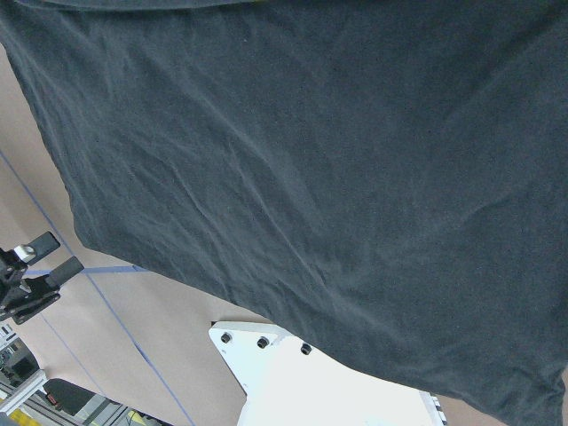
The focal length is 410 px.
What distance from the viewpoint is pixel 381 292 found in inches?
12.32

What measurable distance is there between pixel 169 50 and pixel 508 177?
9.55 inches

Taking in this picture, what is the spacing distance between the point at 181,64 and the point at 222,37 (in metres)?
0.046

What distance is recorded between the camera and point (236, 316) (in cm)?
47.0

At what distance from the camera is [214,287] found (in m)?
0.448

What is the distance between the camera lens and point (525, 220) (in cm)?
23.1

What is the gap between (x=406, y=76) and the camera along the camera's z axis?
0.225 meters

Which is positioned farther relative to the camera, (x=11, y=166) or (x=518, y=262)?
(x=11, y=166)

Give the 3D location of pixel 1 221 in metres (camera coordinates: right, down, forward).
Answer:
(-0.503, 0.017, 0.724)

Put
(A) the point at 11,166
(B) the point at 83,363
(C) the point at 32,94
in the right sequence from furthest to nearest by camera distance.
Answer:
1. (B) the point at 83,363
2. (A) the point at 11,166
3. (C) the point at 32,94

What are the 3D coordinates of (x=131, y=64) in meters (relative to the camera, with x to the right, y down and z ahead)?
(-0.124, -0.119, 0.331)

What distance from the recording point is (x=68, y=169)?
48.3 centimetres

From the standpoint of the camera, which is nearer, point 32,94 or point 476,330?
point 476,330

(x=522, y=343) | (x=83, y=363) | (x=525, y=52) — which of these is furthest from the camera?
(x=83, y=363)

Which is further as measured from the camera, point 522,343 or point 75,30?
point 75,30

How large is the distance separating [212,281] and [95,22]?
10.48 inches

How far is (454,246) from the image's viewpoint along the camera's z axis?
0.859 feet

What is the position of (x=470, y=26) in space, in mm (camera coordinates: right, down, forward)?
(90, -90, 198)

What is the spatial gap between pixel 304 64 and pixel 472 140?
4.24 inches

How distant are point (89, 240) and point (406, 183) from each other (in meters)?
0.460

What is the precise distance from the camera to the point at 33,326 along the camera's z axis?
101.1 centimetres

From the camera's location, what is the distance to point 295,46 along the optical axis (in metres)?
0.250

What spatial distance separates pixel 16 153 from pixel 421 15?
0.546 m
